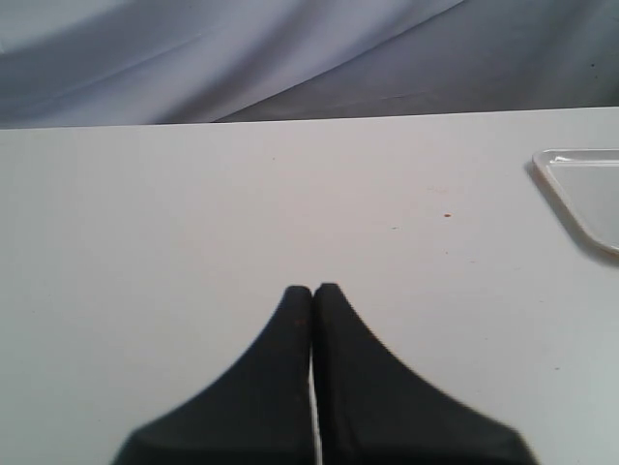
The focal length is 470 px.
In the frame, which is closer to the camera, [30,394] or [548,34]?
[30,394]

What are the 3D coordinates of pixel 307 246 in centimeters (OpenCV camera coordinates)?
(-0.1, 3.2, 42.4)

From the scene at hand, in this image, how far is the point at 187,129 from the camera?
0.64 m

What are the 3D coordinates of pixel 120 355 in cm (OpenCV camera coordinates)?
(-13.0, 10.0, 33.4)

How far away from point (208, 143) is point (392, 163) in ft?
0.77

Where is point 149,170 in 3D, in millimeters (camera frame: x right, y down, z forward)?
(-183, -46, 552)

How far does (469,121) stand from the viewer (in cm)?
62.8

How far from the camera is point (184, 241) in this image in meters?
0.44

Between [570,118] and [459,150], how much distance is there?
183 millimetres

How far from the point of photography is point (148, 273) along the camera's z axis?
40.3 cm

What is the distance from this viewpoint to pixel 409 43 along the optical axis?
101.6 cm

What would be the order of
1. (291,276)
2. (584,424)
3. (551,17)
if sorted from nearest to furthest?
(584,424)
(291,276)
(551,17)

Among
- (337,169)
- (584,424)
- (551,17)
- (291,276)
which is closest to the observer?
(584,424)

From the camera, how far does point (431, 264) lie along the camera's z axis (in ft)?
1.31

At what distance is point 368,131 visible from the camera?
61.7cm

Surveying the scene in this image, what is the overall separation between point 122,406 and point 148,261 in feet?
0.47

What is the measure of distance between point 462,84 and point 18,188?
886 millimetres

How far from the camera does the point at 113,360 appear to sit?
32.9cm

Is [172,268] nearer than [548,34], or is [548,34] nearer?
[172,268]

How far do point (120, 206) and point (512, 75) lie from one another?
2.954 ft

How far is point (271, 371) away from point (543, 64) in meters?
1.15

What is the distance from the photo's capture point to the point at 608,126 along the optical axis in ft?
1.98

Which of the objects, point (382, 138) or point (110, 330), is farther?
point (382, 138)
